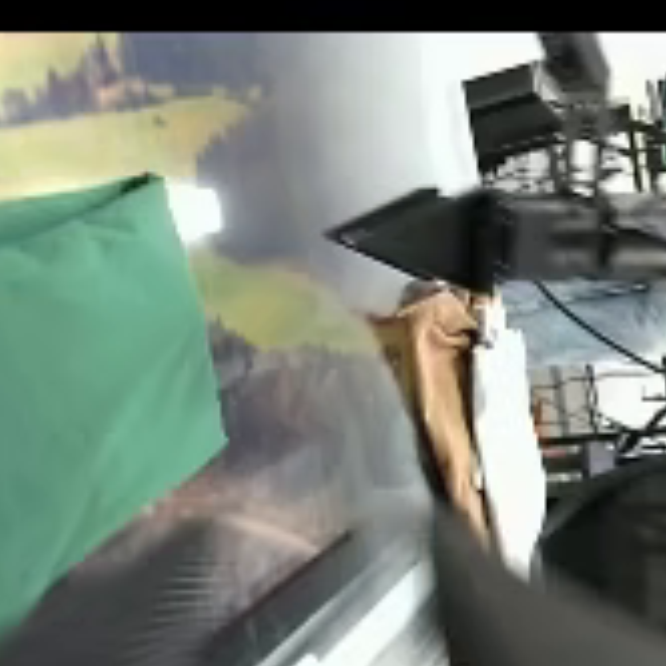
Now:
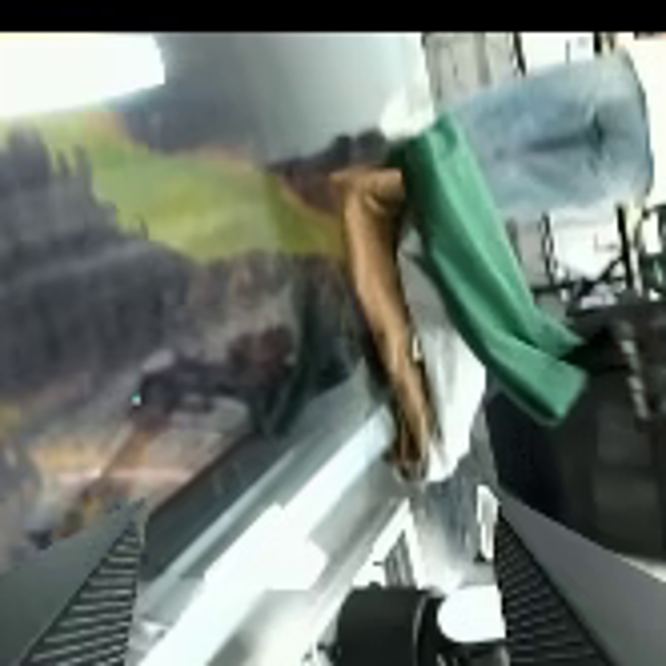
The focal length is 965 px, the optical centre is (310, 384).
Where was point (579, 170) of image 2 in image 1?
[625, 320]
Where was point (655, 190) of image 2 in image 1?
out of view
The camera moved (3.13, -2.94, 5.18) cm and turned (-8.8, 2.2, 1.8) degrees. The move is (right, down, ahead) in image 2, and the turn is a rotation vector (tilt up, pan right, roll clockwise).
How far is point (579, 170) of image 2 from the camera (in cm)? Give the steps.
Match in image 1: (625, 320)
Lens distortion: small
Without the rotation = (625, 320) rotated by (8.8, -2.2, -1.8) degrees = (587, 161)
Disparity in y = 161 - 170 = -9 px, too small to triangulate
Estimated depth ≈ 216.6 cm
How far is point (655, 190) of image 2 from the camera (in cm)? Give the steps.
Match in image 1: out of view, so can't triangulate
Estimated depth ≈ 217.0 cm
